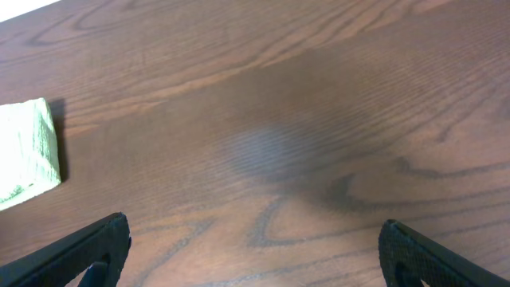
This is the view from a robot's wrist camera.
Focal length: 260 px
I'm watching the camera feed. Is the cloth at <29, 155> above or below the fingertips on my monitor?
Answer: Above
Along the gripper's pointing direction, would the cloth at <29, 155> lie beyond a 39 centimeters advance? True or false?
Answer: False
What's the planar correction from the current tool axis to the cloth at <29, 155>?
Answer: 284 millimeters to the left, 77 millimeters down
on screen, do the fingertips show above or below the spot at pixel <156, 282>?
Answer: Above
